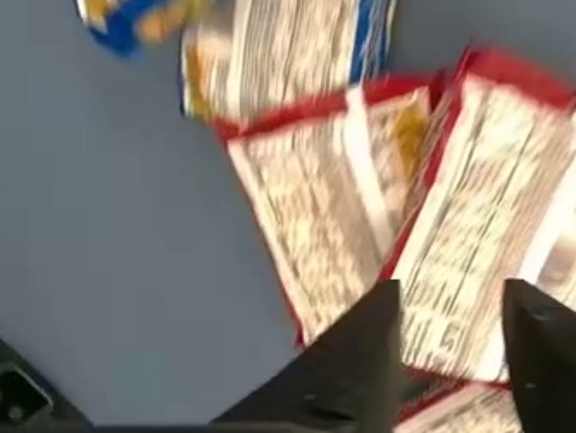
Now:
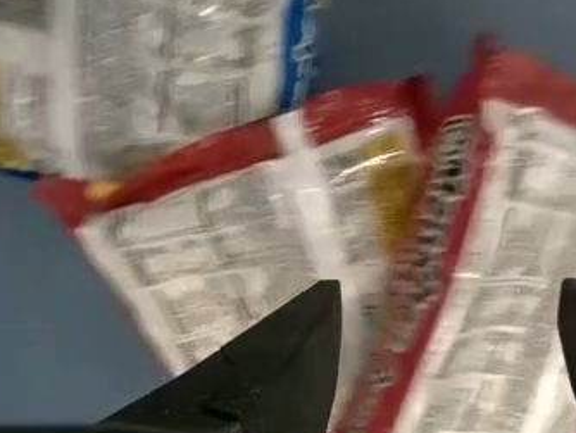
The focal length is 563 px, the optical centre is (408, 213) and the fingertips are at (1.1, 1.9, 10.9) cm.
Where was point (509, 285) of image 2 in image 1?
[472, 201]
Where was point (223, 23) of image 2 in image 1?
[322, 31]
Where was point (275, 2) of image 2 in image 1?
[351, 18]
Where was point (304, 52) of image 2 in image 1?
[366, 49]
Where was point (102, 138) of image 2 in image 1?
[251, 99]
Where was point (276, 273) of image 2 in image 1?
[337, 189]
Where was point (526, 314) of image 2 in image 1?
[486, 228]
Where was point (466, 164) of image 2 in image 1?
[443, 119]
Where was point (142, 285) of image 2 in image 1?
[259, 187]
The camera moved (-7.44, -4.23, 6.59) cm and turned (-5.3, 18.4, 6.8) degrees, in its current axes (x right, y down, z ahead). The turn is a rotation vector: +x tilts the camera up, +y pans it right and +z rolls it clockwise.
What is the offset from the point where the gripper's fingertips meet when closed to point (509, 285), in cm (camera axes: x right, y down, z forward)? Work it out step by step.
In image 1: (472, 201)
Lens distortion: small
Corrected for the turn = (472, 201) rotated by (5.3, -18.4, -6.8) degrees = (284, 151)
Parallax in x = 284 − 509 = -225 px
Pixels from centre = 284 − 408 = -124 px
Depth = (focal length × move right − pixels from centre × move ahead) ÷ parallax = (563 × (-7.44) − (-124) × 6.59) ÷ (-225) = (-4188.72 − (-817.16)) ÷ (-225) = -3371.56 ÷ (-225) = 15.0 cm
Right of the camera = (x − centre x) × depth ÷ focal length = (509 − 408) × 15.0 ÷ 563 = 2.7 cm
Down from the camera = (y − centre y) × depth ÷ focal length = (285 − 213) × 15.0 ÷ 563 = 1.9 cm
Offset = (right, down, depth) − fingertips = (2.7, 1.9, 15.0) − (1.1, 1.9, 10.9) = (1.6, 0.0, 4.1) cm
Would closing now pinch that exact spot? no
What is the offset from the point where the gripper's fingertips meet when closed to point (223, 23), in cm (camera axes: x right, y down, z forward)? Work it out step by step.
In image 1: (322, 31)
Lens distortion: small
Corrected for the turn = (322, 31) rotated by (5.3, -18.4, -6.8) degrees = (84, -30)
Parallax in x = 84 − 223 = -139 px
Pixels from centre = 84 − 408 = -324 px
Depth = (focal length × move right − pixels from centre × move ahead) ÷ parallax = (563 × (-7.44) − (-324) × 6.59) ÷ (-139) = (-4188.72 − (-2135.16)) ÷ (-139) = -2053.56 ÷ (-139) = 14.8 cm
Right of the camera = (x − centre x) × depth ÷ focal length = (223 − 408) × 14.8 ÷ 563 = -4.9 cm
Down from the camera = (y − centre y) × depth ÷ focal length = (23 − 213) × 14.8 ÷ 563 = -5.0 cm
Offset = (right, down, depth) − fingertips = (-4.9, -5.0, 14.8) − (1.1, 1.9, 10.9) = (-6.0, -6.9, 3.9) cm
Would closing now pinch that exact spot? no
